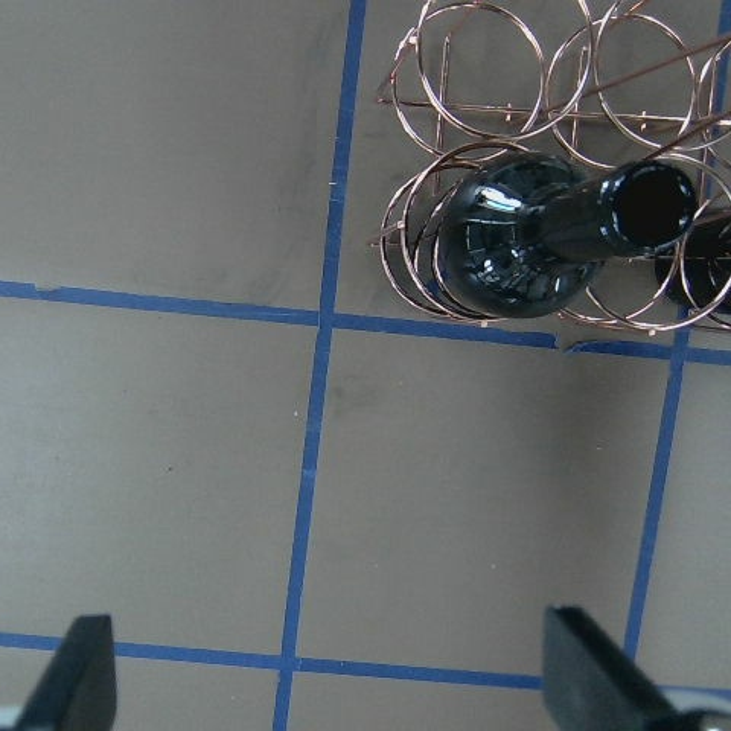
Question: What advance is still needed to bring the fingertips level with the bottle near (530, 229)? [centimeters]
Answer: 12.1

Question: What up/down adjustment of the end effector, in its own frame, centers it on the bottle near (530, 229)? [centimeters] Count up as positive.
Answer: +10.1

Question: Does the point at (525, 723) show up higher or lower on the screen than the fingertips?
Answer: lower

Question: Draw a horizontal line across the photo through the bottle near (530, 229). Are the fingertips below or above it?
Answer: below

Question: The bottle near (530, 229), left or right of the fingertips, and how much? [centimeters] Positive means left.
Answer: -8.7

